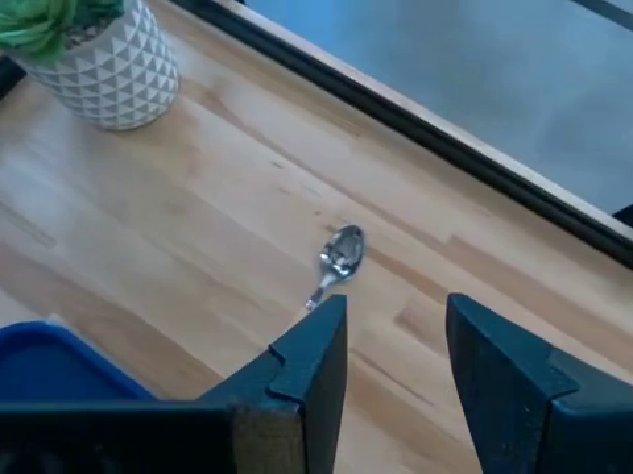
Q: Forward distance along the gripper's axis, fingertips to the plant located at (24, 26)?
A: 11.2 inches more.
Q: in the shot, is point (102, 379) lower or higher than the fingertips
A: In the shot, point (102, 379) appears lower than the fingertips.
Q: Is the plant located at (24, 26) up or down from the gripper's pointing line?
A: The gripper should go up.
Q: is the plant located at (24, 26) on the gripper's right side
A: No
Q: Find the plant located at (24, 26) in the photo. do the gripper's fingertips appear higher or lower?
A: In the photo, the gripper's fingertips appear lower than the plant located at (24, 26).
